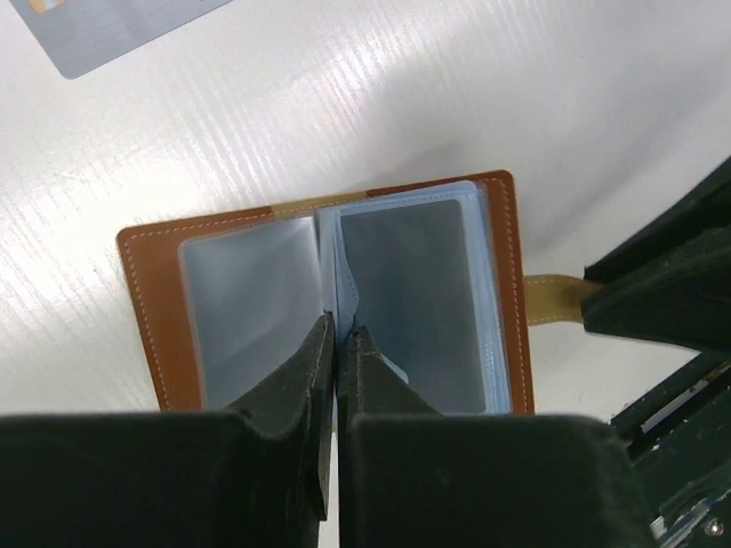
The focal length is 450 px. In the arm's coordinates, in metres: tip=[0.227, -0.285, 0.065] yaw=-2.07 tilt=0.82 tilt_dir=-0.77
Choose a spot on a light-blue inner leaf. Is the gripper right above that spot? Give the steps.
Light-blue inner leaf: at (345, 275)
Where the gripper would land: (322, 312)
Error right in the picture ≈ -0.002 m
Error up in the picture ≈ 0.020 m
Picture right, in the arm's axes = (cos(yaw), sin(yaw)) = (cos(-2.07), sin(-2.07)) = (-0.479, -0.878)
Picture up, in the arm's axes = (-sin(yaw), cos(yaw)) = (0.878, -0.479)
Move = error right * picture right + error up * picture up = -0.002 * (-0.479, -0.878) + 0.020 * (0.878, -0.479) = (0.019, -0.008) m
New position = tip + move = (0.227, -0.285) + (0.019, -0.008) = (0.246, -0.293) m
Distance to move = sqrt(0.019^2 + (-0.008)^2) = 0.021 m
Lined up (within 0.02 m)? 0.021 >= 0.02, so no
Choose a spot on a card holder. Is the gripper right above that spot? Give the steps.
Card holder: at (411, 297)
Where the gripper would land: (322, 312)
Error right in the picture ≈ 0.022 m
Error up in the picture ≈ 0.012 m
Picture right, in the arm's axes = (cos(yaw), sin(yaw)) = (cos(-2.07), sin(-2.07)) = (-0.479, -0.878)
Picture up, in the arm's axes = (-sin(yaw), cos(yaw)) = (0.878, -0.479)
Move = error right * picture right + error up * picture up = 0.022 * (-0.479, -0.878) + 0.012 * (0.878, -0.479) = (0.000, -0.025) m
New position = tip + move = (0.227, -0.285) + (0.000, -0.025) = (0.227, -0.310) m
Distance to move = sqrt(0.000^2 + (-0.025)^2) = 0.025 m
Lined up (within 0.02 m)? 0.025 >= 0.02, so no
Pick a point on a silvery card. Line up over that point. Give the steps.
Silvery card: at (115, 27)
Where the gripper would land: (322, 312)
Error right in the picture ≈ -0.076 m
Error up in the picture ≈ 0.109 m
Picture right, in the arm's axes = (cos(yaw), sin(yaw)) = (cos(-2.07), sin(-2.07)) = (-0.479, -0.878)
Picture up, in the arm's axes = (-sin(yaw), cos(yaw)) = (0.878, -0.479)
Move = error right * picture right + error up * picture up = -0.076 * (-0.479, -0.878) + 0.109 * (0.878, -0.479) = (0.132, 0.015) m
New position = tip + move = (0.227, -0.285) + (0.132, 0.015) = (0.359, -0.270) m
Distance to move = sqrt(0.132^2 + 0.015^2) = 0.133 m
Lined up already (within 0.02 m)? 0.133 >= 0.02, so no
